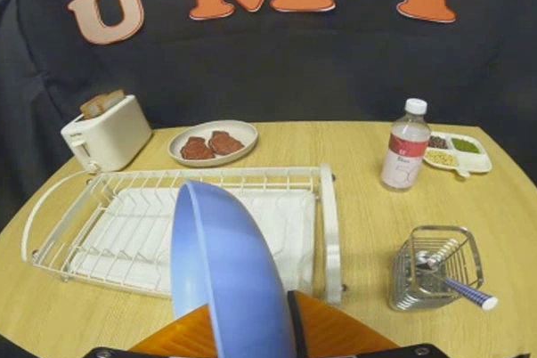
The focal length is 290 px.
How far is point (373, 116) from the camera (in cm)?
64.4
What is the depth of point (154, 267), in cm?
37.4
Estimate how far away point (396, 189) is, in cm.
44.4
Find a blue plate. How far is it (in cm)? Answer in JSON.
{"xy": [248, 347], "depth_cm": 7.7}
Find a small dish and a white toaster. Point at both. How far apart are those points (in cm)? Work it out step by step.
Small dish: pixel (240, 129), depth ~ 63.0 cm
White toaster: pixel (106, 138), depth ~ 52.2 cm
Difference in the image plane ~ 27.0 cm
Depth difference = 63.0 - 52.2 = 10.8 cm
Total distance = sqrt(difference in the image plane**2 + depth difference**2) = sqrt(27.0**2 + 10.8**2) = 29.1 cm
